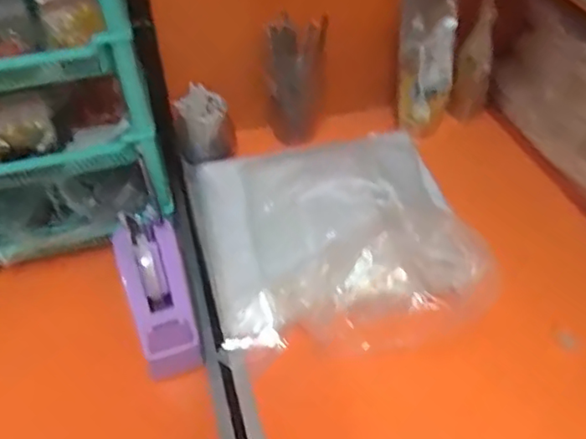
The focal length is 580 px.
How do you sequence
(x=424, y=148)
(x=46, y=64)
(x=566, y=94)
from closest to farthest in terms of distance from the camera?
(x=46, y=64) < (x=566, y=94) < (x=424, y=148)

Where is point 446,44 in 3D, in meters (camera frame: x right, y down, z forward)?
(0.224, -0.255, 0.837)

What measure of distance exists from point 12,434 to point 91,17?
1.680 feet

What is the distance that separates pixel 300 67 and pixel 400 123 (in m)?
0.197

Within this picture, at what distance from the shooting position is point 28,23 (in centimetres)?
65.8

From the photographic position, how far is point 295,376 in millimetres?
620

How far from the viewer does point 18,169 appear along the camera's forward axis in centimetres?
72.7

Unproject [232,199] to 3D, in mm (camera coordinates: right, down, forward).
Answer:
(-78, -26, 759)

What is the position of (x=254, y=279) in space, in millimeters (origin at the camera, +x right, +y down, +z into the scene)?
(-42, 67, 651)

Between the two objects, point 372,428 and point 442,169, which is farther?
point 442,169

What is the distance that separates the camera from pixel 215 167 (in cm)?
80.8

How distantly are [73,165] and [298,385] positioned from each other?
0.404 metres

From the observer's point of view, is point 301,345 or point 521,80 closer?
point 301,345

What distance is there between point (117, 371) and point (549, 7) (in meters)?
0.769

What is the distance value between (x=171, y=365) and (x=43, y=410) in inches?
7.38

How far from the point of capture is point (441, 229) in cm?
68.5

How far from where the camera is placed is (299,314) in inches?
24.87

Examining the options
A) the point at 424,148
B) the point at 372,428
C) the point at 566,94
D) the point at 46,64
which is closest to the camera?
the point at 372,428

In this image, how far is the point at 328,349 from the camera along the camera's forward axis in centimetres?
62.0

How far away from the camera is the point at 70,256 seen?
0.825 meters

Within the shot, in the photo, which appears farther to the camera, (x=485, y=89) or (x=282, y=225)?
(x=485, y=89)

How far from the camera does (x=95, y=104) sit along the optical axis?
80.1cm

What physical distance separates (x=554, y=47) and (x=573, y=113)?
0.097 metres
